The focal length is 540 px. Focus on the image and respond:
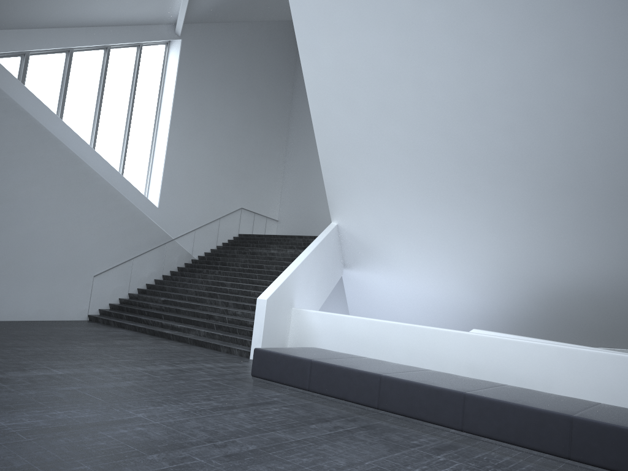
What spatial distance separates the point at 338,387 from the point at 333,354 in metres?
1.31

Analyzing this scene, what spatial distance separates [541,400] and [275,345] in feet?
22.2

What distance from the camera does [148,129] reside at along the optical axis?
18284mm

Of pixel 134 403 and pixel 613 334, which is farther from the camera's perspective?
pixel 613 334

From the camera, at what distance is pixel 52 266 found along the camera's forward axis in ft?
47.1

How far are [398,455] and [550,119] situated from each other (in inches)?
269

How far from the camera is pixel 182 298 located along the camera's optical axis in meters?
15.9

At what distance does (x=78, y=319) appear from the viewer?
50.0 ft

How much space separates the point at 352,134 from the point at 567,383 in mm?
7426

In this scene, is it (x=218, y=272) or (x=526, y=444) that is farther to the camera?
(x=218, y=272)

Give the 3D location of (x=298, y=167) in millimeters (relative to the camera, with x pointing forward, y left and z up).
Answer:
(25574, 707, 3187)

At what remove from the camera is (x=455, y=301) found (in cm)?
1562

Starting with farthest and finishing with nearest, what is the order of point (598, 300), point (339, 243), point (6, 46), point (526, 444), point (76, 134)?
point (339, 243), point (76, 134), point (6, 46), point (598, 300), point (526, 444)

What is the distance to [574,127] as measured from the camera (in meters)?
9.43

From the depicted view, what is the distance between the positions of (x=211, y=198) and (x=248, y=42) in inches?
273

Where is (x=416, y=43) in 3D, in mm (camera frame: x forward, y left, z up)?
(10387, -1950, 3672)

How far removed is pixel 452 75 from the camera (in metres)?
10.4

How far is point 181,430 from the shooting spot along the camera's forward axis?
5.48 metres

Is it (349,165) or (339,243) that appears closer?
(349,165)

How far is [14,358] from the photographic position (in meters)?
8.40

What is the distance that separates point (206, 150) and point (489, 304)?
11.6m

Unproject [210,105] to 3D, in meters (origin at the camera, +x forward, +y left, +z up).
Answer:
(20.35, 3.89, 4.88)

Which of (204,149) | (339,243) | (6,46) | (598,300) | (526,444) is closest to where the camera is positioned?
(526,444)
